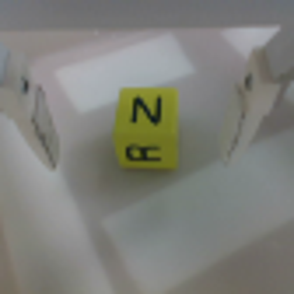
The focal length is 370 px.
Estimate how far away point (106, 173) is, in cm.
22.3
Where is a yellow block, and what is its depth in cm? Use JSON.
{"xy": [145, 131], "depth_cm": 19.1}
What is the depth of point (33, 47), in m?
0.296
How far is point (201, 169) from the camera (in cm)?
22.4
